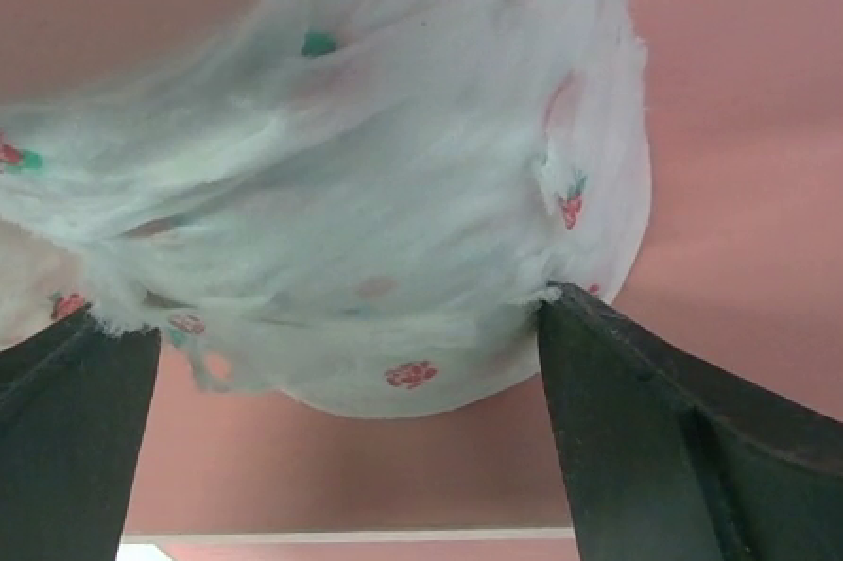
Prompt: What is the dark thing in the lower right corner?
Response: It looks like one of the gripper's dark fingers.

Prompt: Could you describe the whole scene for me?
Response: Two dark gripper fingers reach in from the bottom corners and touch a soft, wrinkled, whitish material printed with small red and green motifs. Behind it is a plain pinkish surface, with a thin pale strip running along near the bottom.

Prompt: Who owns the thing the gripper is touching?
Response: The photo doesn't show who owns it, so I can't tell.

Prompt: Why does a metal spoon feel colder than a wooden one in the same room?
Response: Metal conducts heat away from your hand faster than wood does.

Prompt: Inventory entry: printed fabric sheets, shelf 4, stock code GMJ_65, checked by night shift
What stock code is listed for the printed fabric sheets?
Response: GMJ_65

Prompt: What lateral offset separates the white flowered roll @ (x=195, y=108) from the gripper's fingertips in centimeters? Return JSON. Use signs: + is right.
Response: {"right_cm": -1.4}

